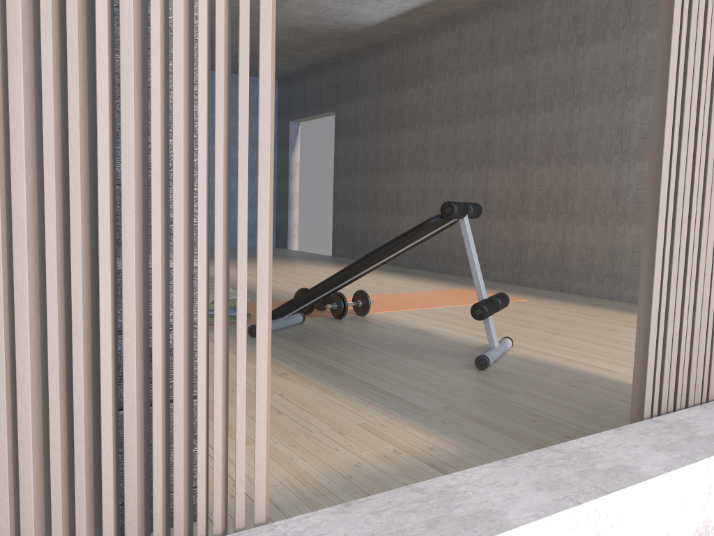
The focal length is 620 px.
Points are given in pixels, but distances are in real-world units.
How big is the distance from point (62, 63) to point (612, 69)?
515cm

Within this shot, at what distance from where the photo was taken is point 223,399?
2.80 ft

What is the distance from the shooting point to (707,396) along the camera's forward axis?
1.55m

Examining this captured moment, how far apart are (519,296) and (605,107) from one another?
1.72 m

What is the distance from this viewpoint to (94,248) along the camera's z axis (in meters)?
0.77

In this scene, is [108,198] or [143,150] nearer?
[108,198]

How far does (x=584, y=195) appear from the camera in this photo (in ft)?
17.4

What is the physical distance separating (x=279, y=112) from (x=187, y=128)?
9.81m

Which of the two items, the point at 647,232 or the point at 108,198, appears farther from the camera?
the point at 647,232

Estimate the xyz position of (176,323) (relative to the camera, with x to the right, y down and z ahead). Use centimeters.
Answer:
(-23, 7, 80)

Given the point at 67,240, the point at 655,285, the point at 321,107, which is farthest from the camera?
the point at 321,107

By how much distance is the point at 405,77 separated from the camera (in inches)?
290

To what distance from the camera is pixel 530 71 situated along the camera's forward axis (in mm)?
5763

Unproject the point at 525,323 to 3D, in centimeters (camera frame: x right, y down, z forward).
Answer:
(108, 35, 395)

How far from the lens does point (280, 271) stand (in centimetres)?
670

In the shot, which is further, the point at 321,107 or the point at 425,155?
the point at 321,107

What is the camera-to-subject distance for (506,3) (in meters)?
5.98

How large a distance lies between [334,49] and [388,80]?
1.01m

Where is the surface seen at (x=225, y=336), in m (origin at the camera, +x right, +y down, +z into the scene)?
(-0.18, 0.10, 0.86)

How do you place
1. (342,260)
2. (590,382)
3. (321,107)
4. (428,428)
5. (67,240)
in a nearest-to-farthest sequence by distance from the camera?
(67,240) < (428,428) < (590,382) < (342,260) < (321,107)

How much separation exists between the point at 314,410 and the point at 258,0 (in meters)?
5.28

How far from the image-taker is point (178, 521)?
2.70 ft

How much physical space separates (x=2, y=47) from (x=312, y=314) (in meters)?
3.43
